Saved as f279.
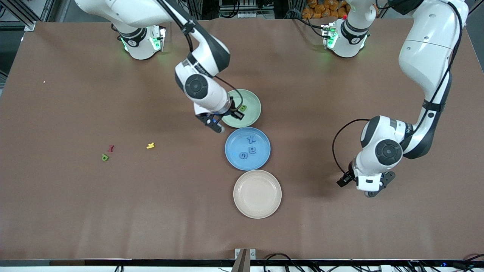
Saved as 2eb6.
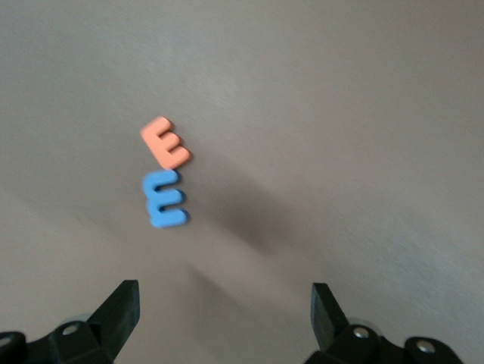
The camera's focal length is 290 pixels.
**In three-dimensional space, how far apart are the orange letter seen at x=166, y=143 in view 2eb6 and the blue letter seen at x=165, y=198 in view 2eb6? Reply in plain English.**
Going straight from the orange letter seen at x=166, y=143 in view 2eb6 to the blue letter seen at x=165, y=198 in view 2eb6 covers 0.036m.

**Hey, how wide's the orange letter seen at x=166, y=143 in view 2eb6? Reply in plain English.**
The width across the orange letter seen at x=166, y=143 in view 2eb6 works out to 0.021m.

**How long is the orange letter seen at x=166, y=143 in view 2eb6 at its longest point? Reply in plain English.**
The span of the orange letter seen at x=166, y=143 in view 2eb6 along its longest direction is 0.034m.

